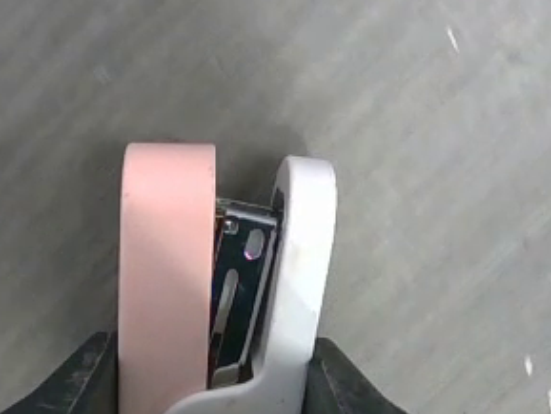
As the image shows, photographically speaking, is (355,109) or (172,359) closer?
(172,359)

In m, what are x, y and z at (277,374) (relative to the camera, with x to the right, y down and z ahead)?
(0.000, 0.028, 0.123)

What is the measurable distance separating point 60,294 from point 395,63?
79 millimetres

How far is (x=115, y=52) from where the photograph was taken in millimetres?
138

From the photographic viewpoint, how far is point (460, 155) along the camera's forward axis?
0.150 meters

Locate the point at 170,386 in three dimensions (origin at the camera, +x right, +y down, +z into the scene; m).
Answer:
(-0.018, 0.030, 0.124)

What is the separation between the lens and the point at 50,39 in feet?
0.445

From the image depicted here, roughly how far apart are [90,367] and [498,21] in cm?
9.7

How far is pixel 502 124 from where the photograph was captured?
0.150m

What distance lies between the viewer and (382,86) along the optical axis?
145 mm

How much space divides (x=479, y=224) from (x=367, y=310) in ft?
0.093

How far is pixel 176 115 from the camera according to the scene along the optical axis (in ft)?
0.464

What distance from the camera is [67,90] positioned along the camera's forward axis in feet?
0.452

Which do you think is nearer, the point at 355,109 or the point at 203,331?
the point at 203,331

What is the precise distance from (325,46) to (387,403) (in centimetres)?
6.9

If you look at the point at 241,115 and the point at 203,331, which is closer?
the point at 203,331

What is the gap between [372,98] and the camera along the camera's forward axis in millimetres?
146

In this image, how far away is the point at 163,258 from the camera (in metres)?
0.120

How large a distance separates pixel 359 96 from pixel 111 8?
0.160 ft

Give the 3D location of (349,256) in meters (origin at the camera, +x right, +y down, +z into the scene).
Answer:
(0.015, 0.010, 0.152)
